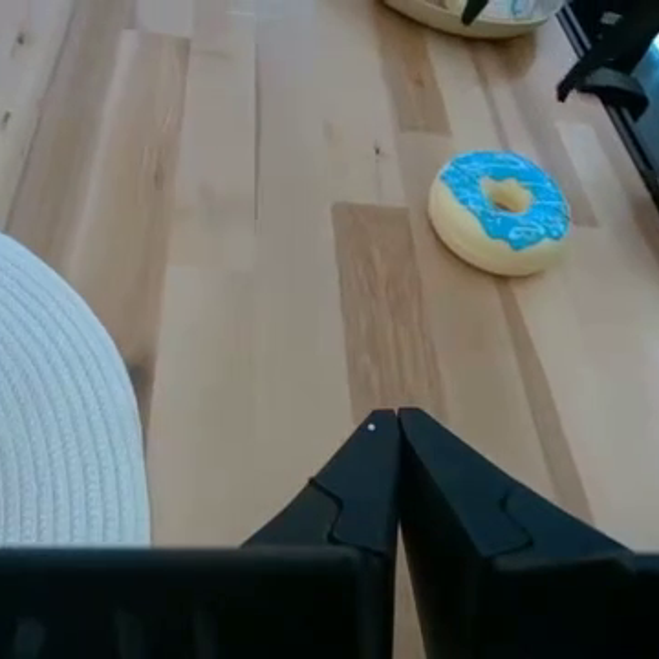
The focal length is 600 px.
Tell me if the blue-iced donut near <498, 209> would slide into a 0.15 m opening without touching the sides. Return a boolean.
true
